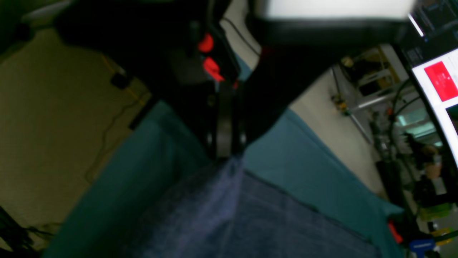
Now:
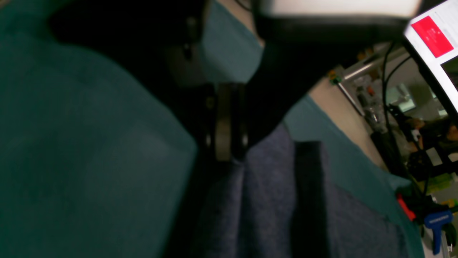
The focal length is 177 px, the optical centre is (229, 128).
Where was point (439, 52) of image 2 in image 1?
[445, 96]
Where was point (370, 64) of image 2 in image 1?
[384, 97]
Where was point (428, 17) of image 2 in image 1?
[440, 62]
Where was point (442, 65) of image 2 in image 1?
[447, 109]
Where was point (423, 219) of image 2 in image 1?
[408, 244]
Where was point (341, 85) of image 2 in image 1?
[354, 115]
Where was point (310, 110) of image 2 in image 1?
[314, 143]
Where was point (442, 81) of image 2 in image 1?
[445, 124]
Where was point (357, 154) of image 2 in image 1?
[354, 182]
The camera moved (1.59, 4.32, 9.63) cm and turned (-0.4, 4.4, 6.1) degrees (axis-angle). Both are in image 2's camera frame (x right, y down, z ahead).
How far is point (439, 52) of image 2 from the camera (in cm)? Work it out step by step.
Same point in image 1: (445, 96)
Lens distortion: too large to triangulate
Depth by eye ≈ 48.2 cm
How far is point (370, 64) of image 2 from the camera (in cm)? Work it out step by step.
Same point in image 1: (384, 97)
Lens distortion: too large to triangulate
Depth by eye ≈ 70.0 cm
